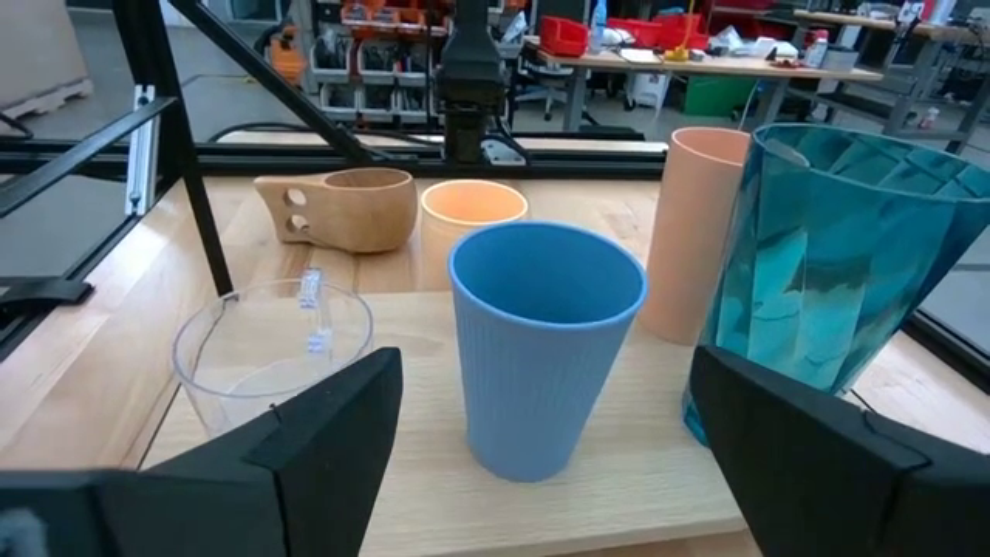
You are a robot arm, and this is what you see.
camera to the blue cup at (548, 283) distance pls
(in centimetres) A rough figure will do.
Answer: I'd say 25 cm.
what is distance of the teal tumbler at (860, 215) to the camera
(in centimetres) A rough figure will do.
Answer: Roughly 17 cm from the viewpoint.
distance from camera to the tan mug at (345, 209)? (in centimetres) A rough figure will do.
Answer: Estimated at 46 cm.
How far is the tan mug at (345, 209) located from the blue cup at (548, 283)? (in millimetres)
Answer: Around 275 mm.
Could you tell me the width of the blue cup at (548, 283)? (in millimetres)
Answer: Maybe 68 mm.
